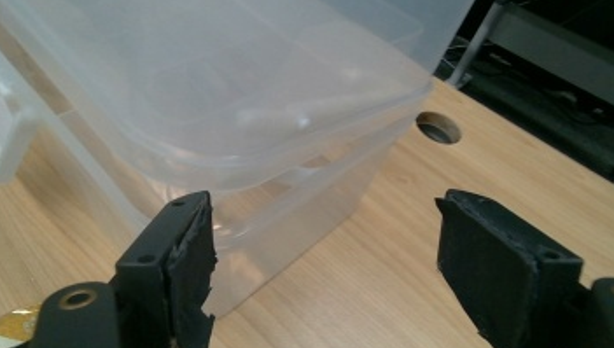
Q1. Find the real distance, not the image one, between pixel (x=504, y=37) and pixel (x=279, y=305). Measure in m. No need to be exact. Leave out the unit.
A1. 1.61

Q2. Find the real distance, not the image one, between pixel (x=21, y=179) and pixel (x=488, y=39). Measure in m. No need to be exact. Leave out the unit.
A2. 1.67

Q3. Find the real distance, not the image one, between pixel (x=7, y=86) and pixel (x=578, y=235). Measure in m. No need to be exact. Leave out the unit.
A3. 0.42

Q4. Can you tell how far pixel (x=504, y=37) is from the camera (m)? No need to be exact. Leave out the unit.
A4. 1.50

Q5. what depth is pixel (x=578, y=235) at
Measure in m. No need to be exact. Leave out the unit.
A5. 0.34

